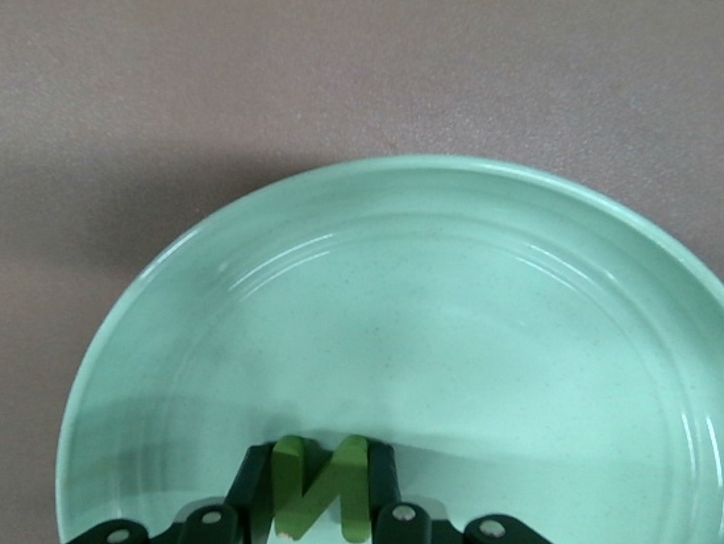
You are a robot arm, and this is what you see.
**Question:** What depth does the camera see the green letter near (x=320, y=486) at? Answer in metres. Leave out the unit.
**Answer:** 0.145

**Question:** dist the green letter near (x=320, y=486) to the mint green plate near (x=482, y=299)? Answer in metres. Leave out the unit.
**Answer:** 0.071

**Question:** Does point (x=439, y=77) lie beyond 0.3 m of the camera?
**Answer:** No

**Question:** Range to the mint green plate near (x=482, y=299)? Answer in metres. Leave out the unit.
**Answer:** 0.144

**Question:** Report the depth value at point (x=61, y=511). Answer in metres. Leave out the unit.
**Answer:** 0.138

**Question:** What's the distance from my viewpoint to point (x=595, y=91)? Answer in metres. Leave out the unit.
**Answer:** 0.139

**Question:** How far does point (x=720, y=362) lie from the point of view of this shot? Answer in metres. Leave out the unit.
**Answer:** 0.137

